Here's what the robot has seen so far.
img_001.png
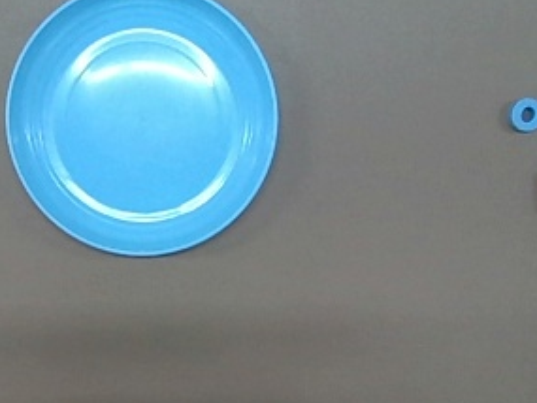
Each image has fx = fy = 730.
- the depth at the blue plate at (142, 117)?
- 54.4 centimeters
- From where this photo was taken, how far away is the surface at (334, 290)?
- 58.1 centimeters
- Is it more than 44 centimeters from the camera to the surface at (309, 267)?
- Yes
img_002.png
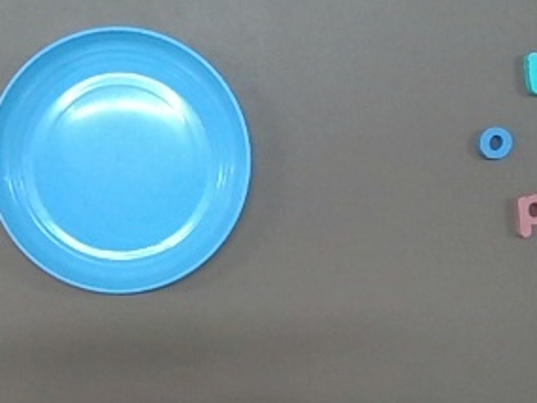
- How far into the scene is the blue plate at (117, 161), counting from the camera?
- 55.4 centimeters
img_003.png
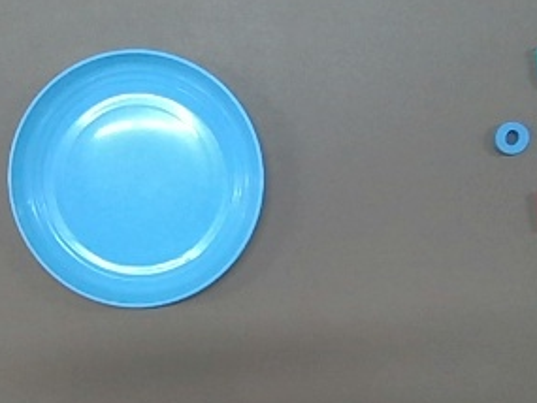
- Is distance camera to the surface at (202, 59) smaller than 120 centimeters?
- Yes
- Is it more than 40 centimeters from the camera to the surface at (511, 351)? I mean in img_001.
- Yes
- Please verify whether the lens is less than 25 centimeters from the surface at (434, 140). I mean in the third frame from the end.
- No
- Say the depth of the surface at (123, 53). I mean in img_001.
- 53.9 centimeters
